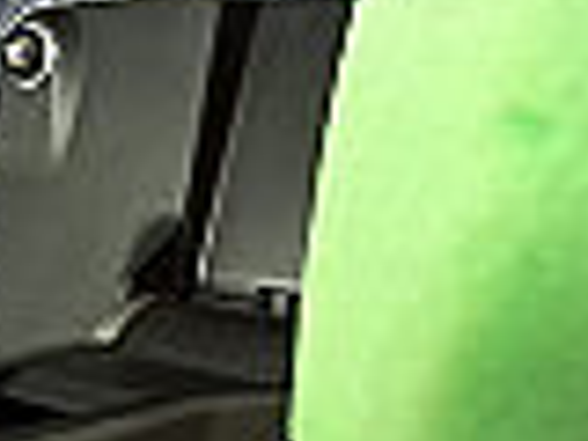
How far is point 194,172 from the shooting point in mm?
511

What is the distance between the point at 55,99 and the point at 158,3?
0.120 metres

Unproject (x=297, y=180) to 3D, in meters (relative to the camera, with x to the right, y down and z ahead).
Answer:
(0.004, -0.031, 0.503)

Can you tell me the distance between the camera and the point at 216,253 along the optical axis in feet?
1.699

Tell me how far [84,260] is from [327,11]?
0.927ft

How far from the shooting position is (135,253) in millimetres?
475

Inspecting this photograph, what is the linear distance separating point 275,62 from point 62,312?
0.264m

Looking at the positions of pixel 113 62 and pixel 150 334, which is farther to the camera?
pixel 113 62

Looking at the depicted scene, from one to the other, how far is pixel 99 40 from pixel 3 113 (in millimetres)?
110

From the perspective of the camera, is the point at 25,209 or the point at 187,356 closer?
the point at 187,356

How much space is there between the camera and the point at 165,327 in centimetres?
40.6

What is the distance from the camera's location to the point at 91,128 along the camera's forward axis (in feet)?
1.831

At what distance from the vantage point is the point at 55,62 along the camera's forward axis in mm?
577

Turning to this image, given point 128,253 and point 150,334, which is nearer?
point 150,334

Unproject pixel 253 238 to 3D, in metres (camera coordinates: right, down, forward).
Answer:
(-0.030, 0.015, 0.506)

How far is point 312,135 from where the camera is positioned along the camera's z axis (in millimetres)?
508

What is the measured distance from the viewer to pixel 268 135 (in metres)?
0.527

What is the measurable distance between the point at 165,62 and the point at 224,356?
0.886ft

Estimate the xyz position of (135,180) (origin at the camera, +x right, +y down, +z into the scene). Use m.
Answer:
(-0.122, -0.031, 0.527)

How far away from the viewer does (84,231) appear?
0.538 metres

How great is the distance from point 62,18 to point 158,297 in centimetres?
26.7
